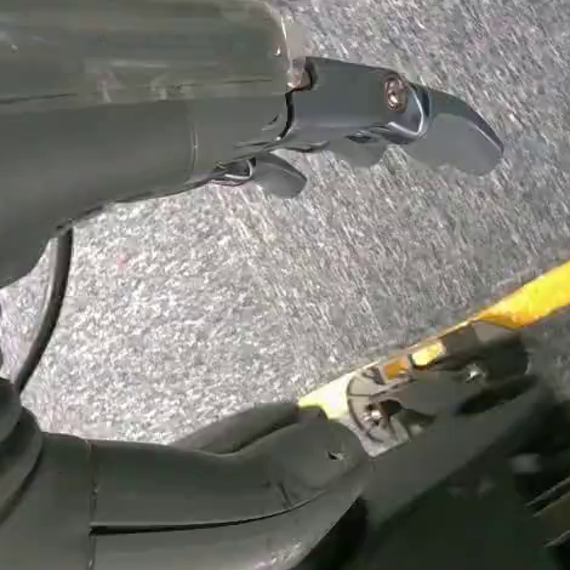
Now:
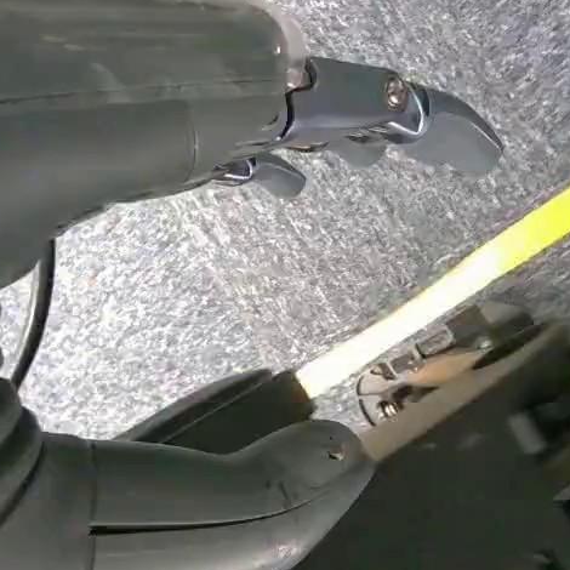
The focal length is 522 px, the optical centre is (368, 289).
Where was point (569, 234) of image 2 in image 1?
out of view
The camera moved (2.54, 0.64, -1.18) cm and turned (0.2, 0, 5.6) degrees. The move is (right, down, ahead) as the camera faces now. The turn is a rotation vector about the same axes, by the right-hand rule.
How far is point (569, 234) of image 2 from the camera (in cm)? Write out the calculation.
In image 1: out of view, so can't triangulate
Depth by eye ~ 23.4 cm
